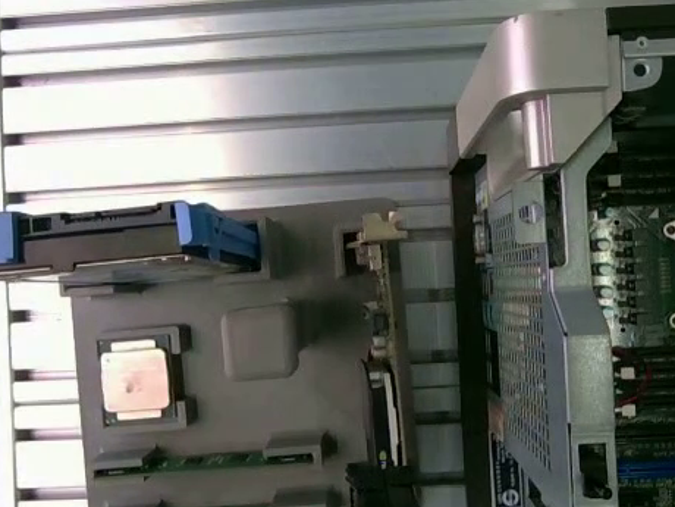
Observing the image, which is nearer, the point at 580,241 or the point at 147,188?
the point at 580,241

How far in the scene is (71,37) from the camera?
40.3 cm

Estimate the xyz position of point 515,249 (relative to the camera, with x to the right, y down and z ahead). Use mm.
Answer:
(84, -2, 270)

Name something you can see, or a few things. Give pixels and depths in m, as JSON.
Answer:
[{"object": "upright card", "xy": [386, 353], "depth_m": 0.298}, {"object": "square silver processor chip", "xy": [135, 384], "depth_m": 0.364}, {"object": "blue-labelled hard drive", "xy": [106, 243], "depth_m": 0.232}]

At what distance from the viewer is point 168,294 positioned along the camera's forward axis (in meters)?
0.379

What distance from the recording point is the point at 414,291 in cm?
37.7

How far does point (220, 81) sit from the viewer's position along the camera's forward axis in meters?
0.393

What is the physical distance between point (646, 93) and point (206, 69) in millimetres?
279

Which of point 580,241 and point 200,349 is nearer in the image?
point 580,241

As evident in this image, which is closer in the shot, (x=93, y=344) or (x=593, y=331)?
(x=593, y=331)

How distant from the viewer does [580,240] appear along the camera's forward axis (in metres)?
0.221

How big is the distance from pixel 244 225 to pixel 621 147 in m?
0.233

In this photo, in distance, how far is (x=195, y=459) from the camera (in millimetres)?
366

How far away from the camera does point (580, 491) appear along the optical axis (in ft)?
0.663

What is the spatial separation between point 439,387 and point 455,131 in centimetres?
16.2

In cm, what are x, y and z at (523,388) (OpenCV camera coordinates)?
(8.8, 6.4, 26.9)

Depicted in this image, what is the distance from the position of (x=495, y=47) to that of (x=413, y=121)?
0.157 m

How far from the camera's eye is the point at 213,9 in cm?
39.7
